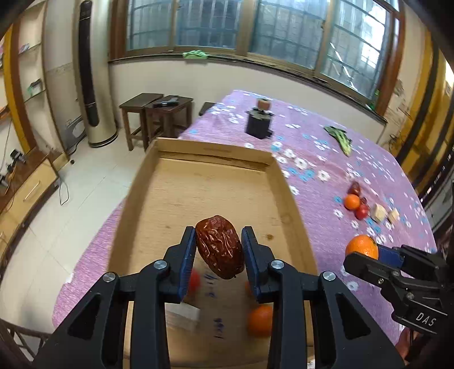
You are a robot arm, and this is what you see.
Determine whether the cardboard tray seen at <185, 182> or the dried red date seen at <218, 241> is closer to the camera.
dried red date
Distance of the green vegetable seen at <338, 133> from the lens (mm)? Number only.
490
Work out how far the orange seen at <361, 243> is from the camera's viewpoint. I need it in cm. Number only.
10.4
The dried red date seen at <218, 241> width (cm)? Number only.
2.7
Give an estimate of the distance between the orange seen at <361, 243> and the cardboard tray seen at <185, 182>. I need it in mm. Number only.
233
